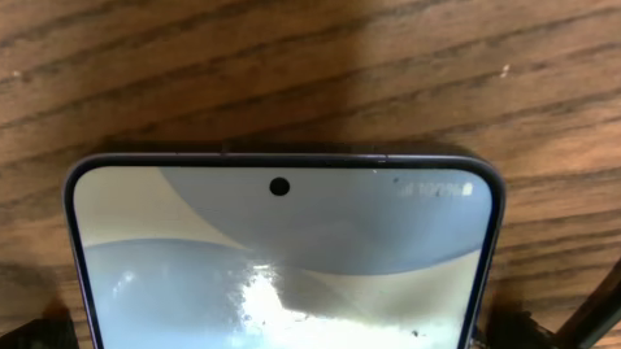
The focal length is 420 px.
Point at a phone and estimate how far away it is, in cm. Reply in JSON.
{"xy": [282, 269], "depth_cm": 7.7}
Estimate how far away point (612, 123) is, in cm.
7.4
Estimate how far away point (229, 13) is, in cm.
6.6
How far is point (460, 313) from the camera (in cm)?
8.0
